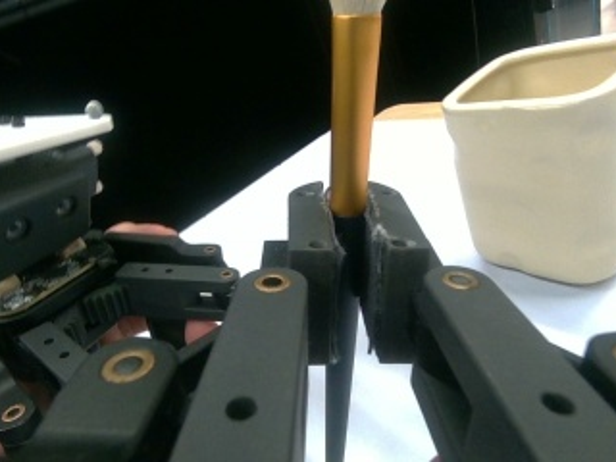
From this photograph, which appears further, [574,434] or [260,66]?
[260,66]

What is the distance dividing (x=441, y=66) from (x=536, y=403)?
140.8 cm

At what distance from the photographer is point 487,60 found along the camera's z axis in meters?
1.314

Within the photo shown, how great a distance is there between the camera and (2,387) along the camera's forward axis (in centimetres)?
12.2

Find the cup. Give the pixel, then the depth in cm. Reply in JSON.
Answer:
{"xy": [557, 164], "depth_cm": 18.5}

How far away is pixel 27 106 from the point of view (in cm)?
81.7

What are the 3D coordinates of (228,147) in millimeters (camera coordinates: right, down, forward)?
(-194, -204, 1022)

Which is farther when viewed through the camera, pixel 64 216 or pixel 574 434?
pixel 64 216

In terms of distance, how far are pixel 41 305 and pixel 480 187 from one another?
208mm

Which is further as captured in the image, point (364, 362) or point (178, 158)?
point (178, 158)

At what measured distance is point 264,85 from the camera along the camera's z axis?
1.040 m

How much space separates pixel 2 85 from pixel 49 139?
0.840 metres

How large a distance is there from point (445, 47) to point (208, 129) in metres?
0.781

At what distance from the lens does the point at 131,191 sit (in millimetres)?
935

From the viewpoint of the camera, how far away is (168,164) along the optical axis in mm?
961

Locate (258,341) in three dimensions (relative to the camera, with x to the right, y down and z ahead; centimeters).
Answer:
(-0.7, 1.5, 5.8)

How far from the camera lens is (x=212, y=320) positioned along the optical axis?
171mm

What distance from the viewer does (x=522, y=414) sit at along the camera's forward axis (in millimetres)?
47
